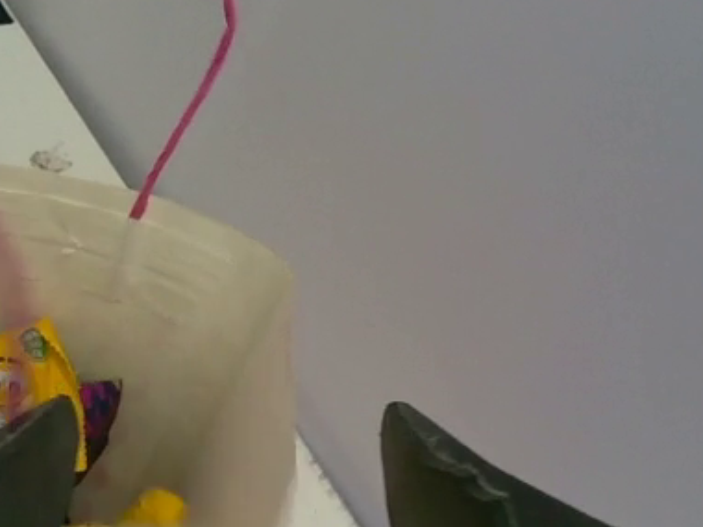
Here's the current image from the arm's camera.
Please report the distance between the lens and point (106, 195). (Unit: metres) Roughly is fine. Roughly 0.27 metres
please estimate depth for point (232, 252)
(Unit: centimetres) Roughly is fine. Roughly 27 centimetres
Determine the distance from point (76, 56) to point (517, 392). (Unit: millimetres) Roughly 447 millimetres
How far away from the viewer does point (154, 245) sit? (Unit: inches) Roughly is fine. Roughly 11 inches
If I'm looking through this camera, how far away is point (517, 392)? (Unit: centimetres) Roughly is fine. Roughly 41 centimetres
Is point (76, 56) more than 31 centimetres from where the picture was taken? Yes
